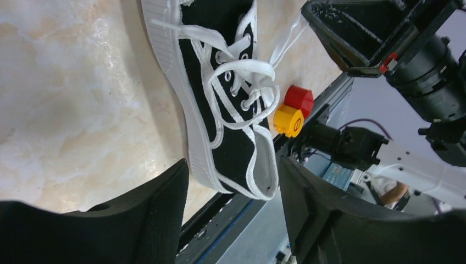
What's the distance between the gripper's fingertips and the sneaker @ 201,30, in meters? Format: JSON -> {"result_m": 0.09}
